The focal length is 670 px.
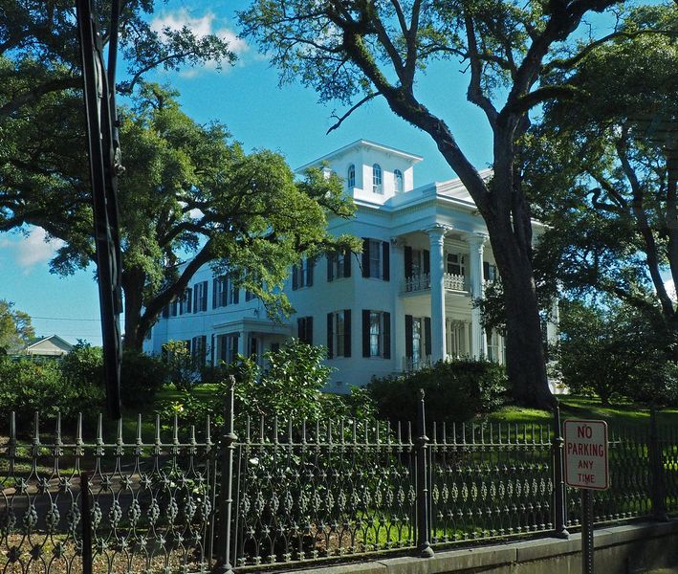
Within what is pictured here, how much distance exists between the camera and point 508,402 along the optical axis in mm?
17922

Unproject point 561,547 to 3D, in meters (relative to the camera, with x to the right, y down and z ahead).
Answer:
(2.27, 2.65, 6.82)

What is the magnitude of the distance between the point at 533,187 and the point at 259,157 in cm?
886

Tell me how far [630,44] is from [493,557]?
1532 cm

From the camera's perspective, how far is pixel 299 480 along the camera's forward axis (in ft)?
18.4

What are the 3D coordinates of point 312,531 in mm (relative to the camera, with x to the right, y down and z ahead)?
(-223, 2034, 5570)

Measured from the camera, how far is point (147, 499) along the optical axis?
7742 millimetres

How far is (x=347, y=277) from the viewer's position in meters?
30.6

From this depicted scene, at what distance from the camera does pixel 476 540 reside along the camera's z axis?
21.0ft

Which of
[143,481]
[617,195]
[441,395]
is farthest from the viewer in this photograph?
[617,195]

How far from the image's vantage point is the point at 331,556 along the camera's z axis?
540 cm

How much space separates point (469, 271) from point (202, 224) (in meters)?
15.3

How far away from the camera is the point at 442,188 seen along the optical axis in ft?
100

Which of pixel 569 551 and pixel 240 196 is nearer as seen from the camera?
pixel 569 551

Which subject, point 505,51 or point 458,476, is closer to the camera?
point 458,476

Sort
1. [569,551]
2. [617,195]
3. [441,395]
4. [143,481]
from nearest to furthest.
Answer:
[143,481] → [569,551] → [441,395] → [617,195]

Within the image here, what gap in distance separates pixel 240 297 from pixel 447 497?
108 feet

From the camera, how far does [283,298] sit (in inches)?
1109

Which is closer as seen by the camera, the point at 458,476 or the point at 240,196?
the point at 458,476

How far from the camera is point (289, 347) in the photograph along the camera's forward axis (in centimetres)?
686

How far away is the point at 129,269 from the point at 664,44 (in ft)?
53.6

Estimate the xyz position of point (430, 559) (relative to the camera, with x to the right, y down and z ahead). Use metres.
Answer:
(0.79, 2.33, 5.73)

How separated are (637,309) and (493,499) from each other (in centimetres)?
2145
